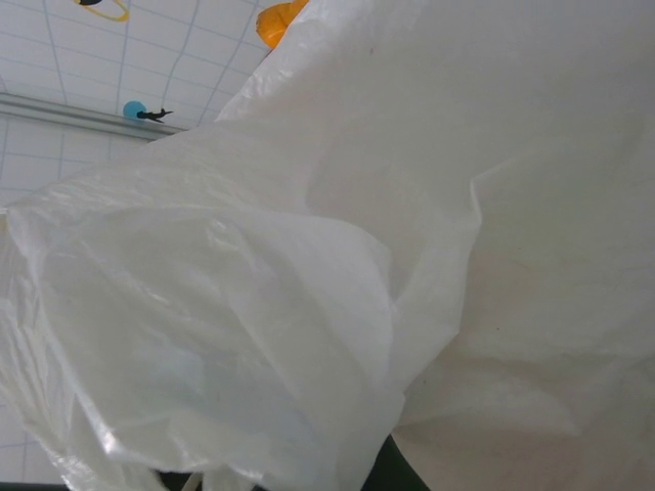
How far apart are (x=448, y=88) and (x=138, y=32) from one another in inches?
22.37

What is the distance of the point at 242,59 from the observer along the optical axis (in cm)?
65.0

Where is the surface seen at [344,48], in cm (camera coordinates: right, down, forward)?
(0.6, -9.7, 19.6)

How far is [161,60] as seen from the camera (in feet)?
2.120

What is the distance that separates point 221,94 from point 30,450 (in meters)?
0.704

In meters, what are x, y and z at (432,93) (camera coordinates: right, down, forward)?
(0.051, -0.077, 0.200)

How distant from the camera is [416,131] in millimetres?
203

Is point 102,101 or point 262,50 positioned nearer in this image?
point 262,50

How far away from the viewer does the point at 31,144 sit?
0.746 m

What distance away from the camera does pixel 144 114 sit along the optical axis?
2.626ft

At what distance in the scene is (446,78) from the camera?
197 millimetres

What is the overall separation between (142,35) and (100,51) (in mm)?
88

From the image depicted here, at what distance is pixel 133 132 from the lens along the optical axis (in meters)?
0.819

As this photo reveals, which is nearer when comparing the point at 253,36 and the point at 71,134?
the point at 253,36

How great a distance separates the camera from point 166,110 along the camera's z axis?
2.602ft

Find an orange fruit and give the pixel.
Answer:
(279, 21)

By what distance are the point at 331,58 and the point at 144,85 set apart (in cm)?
64.1
